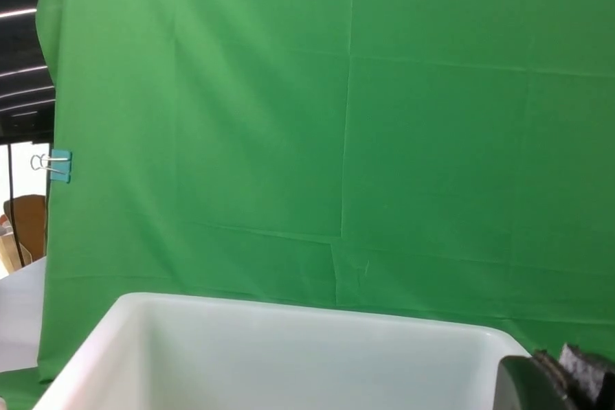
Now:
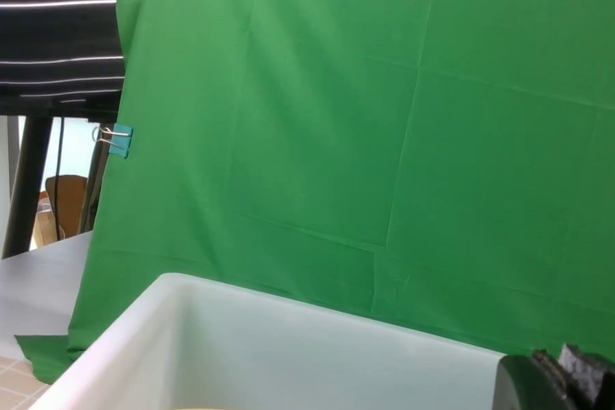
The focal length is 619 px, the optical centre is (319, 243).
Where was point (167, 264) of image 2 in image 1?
[125, 284]
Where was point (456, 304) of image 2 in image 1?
[418, 283]
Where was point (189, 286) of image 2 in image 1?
[150, 303]
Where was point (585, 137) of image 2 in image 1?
[520, 102]
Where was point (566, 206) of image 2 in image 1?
[511, 173]
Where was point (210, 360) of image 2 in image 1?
[182, 374]
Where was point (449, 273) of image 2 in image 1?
[407, 254]
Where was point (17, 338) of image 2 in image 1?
out of view
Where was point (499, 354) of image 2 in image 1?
[470, 329]
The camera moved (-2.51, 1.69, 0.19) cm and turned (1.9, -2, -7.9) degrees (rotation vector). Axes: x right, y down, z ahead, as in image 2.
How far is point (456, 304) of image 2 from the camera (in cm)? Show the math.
Same point in image 1: (418, 283)
Lens distortion: small
Corrected for the turn = (418, 283) rotated by (-1.9, 2, 7.9) degrees = (433, 319)
Shift in x = 433 - 456 = -23 px
Pixels from centre = 433 - 319 = 114 px
Depth = (focal length · move right - pixels from centre · move ahead) / shift = (619 · (-2.51) - 114 · 0.19) / (-23) = (-1553.69 - 21.66) / (-23) = -1575.35 / (-23) = 68.5 cm
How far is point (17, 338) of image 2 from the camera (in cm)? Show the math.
Same point in image 1: out of view, so can't triangulate
Depth by eye ≈ 75.0 cm
